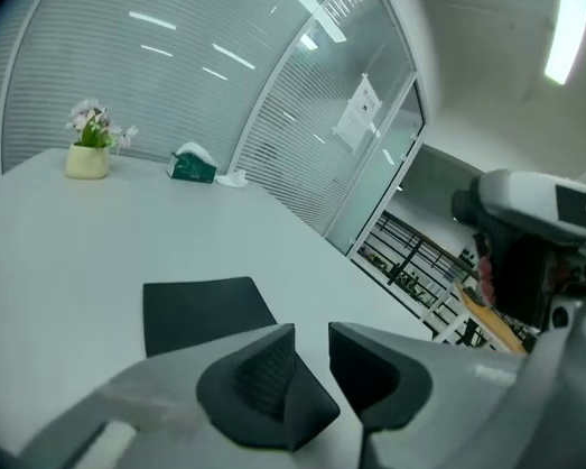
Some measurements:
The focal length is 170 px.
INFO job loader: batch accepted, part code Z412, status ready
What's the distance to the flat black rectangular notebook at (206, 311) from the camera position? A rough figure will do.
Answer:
181 millimetres
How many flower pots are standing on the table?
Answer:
There is one flower pot on the table.
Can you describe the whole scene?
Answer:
A wrist or hand-held camera looks past two dark gripper fingers at a large pale table with a flat black rectangular item on it. Toward the back are a pot of pale flowers and a dark green tissue box with white tissue. Behind the table is a glass partition with blinds, and an open room with shelving is visible to the right.
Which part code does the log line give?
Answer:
Part code Z412
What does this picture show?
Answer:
It shows a gripper's view of a pale table holding a flat black item, a potted flower and a tissue box, in front of a glass partition.
